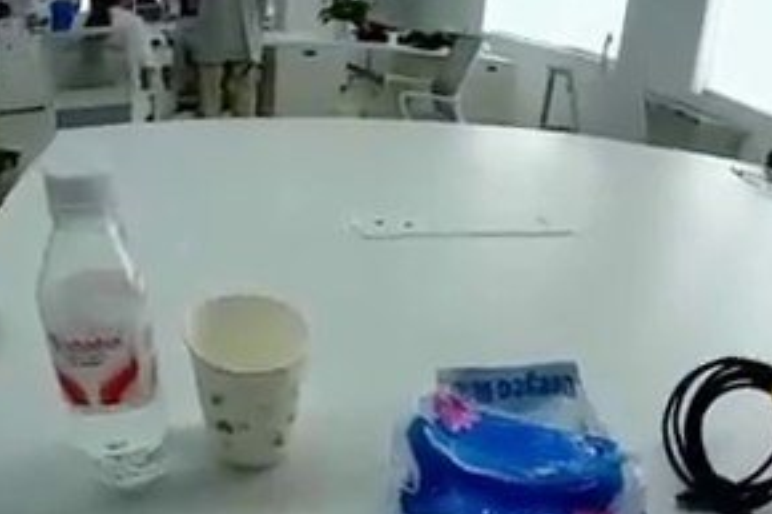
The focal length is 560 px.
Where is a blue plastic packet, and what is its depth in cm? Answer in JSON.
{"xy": [509, 467], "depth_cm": 30.6}
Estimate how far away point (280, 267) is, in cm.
53.1
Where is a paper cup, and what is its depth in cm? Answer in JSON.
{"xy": [248, 376], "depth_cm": 26.5}
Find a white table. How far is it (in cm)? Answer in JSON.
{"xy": [382, 262], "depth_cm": 56.1}
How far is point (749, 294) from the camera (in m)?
0.61
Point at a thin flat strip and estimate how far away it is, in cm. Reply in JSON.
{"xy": [461, 225], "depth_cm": 66.9}
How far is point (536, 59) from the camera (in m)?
3.76
